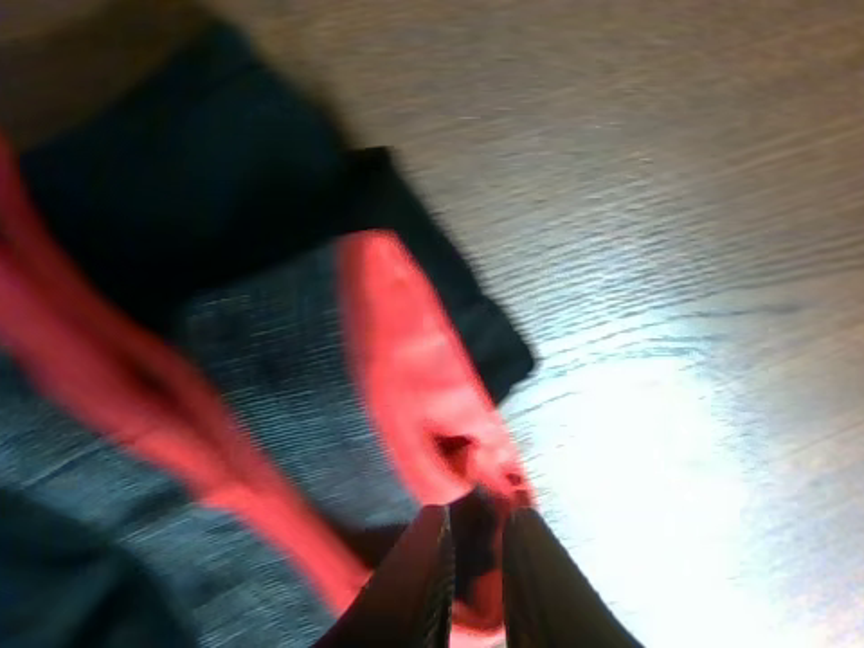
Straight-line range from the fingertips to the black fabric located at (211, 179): 113 mm.
